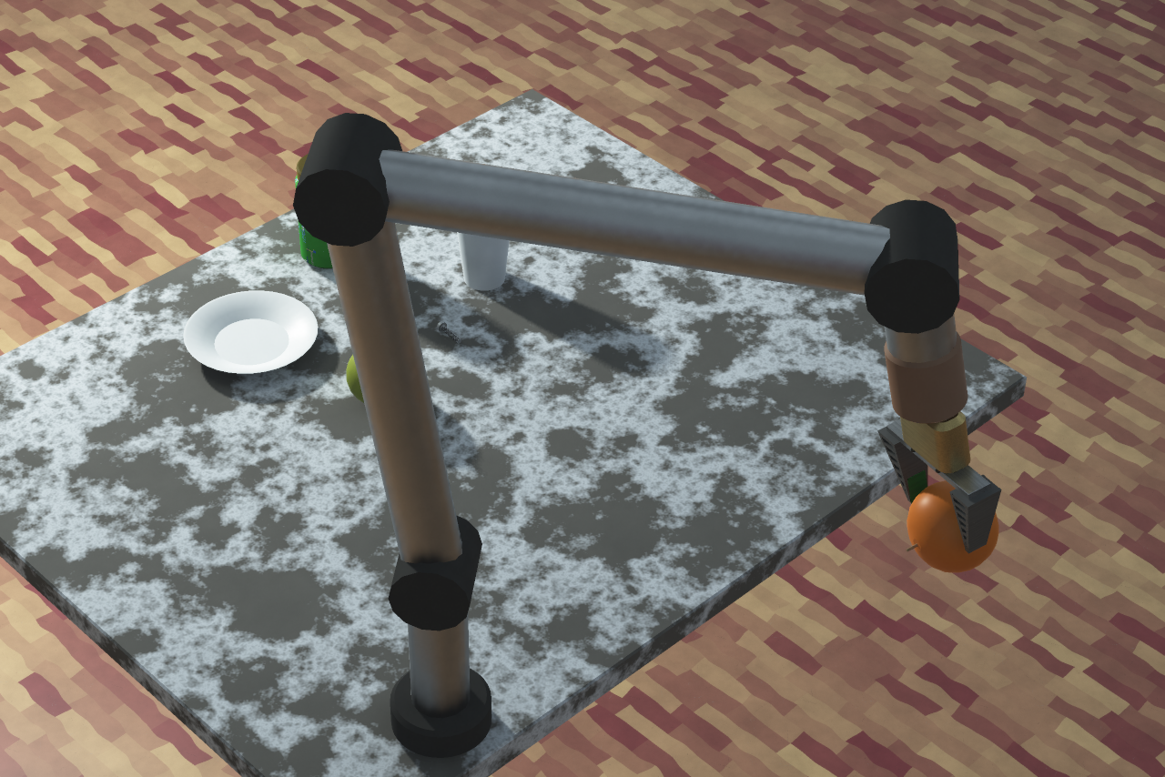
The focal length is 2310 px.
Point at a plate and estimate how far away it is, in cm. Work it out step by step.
Position in the image: (250, 332)
Edges: (184, 337), (316, 326)
Span in the image = √((316 − 184)² + (337 − 326)²) = 132 px
Actual span ≈ 14.1 cm
Depth = focal length × actual span ÷ span in the image = 2310 × 14.1 ÷ 132 = 246.8 cm
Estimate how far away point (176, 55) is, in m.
4.639
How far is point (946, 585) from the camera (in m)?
3.507
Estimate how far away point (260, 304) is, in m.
2.523
